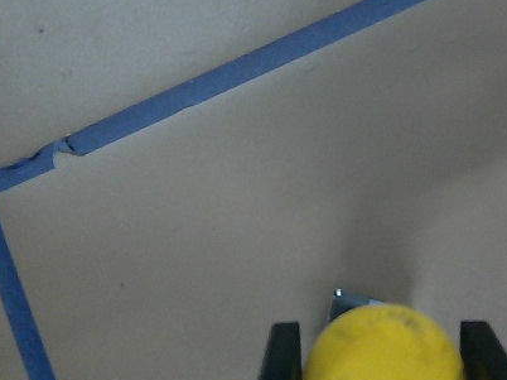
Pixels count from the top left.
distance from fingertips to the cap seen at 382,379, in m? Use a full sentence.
Distance from the claw tips to the cap seen at 382,379 is estimated at 0.009 metres.
